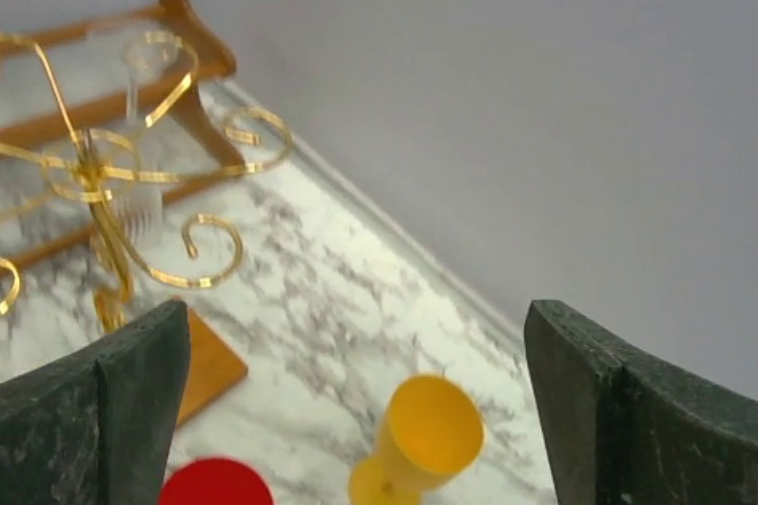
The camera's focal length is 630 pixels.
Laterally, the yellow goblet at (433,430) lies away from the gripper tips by 1.9in right.
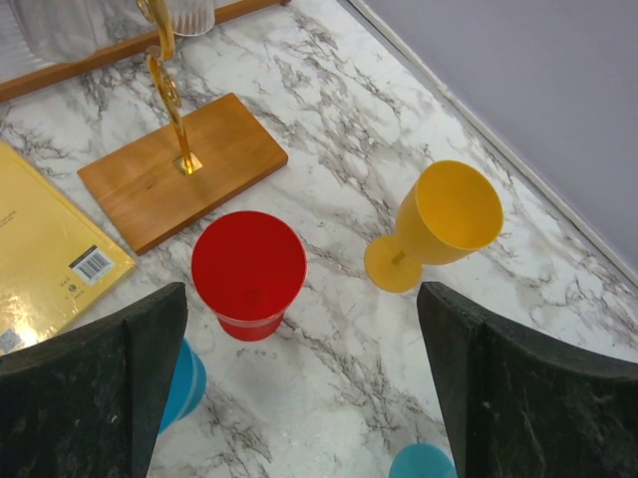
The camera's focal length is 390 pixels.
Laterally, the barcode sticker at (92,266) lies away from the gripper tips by 9.0in left.
